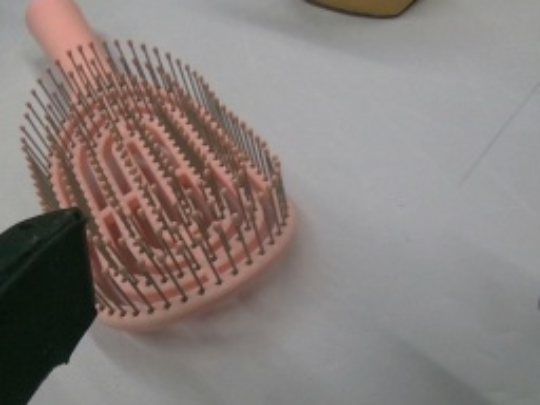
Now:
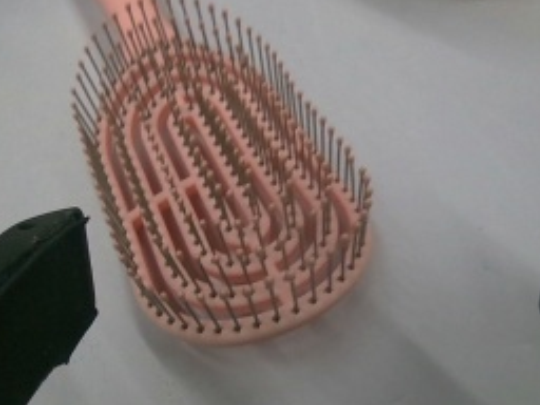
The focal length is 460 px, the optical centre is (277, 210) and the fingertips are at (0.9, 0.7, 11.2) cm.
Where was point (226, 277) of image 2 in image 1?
[159, 267]
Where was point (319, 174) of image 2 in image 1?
[245, 172]
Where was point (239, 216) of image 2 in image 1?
[174, 217]
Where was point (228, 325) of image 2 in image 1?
[160, 306]
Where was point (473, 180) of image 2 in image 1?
[392, 166]
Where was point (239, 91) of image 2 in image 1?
[174, 115]
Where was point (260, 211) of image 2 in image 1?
[192, 210]
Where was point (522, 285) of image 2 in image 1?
[441, 251]
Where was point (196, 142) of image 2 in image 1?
[136, 162]
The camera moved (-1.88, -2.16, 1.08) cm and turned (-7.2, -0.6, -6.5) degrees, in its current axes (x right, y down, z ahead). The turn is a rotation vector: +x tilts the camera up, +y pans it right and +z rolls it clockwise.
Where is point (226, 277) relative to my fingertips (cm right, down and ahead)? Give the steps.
Match in image 1: (159, 267)
Lens distortion: small
With the camera's turn undone = (159, 267) rotated by (7.2, 0.6, 6.5) degrees = (162, 196)
Disparity in y = 196 - 277 = -81 px
Pixels from centre = 196 - 210 = -14 px
Depth = (focal length * move down - pixels from centre * move ahead) / disparity = (460 * (-2.16) - (-14) * 1.08) / (-81) = (-993.6 - (-15.12)) / (-81) = -978.48 / (-81) = 12.1 cm
Right of the camera = (x - centre x) * depth / focal length = (226 - 277) * 12.1 / 460 = -1.3 cm
Down from the camera = (y - centre y) * depth / focal length = (277 - 210) * 12.1 / 460 = 1.8 cm
Offset = (right, down, depth) - fingertips = (-1.3, 1.8, 12.1) - (0.9, 0.7, 11.2) = (-2.2, 1.1, 0.9) cm
Would closing now pinch that exact spot? maybe
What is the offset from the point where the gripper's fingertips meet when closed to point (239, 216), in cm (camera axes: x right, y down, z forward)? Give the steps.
Match in image 1: (174, 217)
Lens distortion: small
With the camera's turn undone = (174, 217) rotated by (7.2, 0.6, 6.5) degrees = (181, 148)
Disparity in y = 148 - 216 = -68 px
Pixels from centre = 148 - 210 = -62 px
Depth = (focal length * move down - pixels from centre * move ahead) / disparity = (460 * (-2.16) - (-62) * 1.08) / (-68) = (-993.6 - (-66.96)) / (-68) = -926.64 / (-68) = 13.6 cm
Right of the camera = (x - centre x) * depth / focal length = (239 - 277) * 13.6 / 460 = -1.1 cm
Down from the camera = (y - centre y) * depth / focal length = (216 - 210) * 13.6 / 460 = 0.2 cm
Offset = (right, down, depth) - fingertips = (-1.1, 0.2, 13.6) - (0.9, 0.7, 11.2) = (-2.0, -0.5, 2.4) cm
Would closing now pinch that exact spot? no
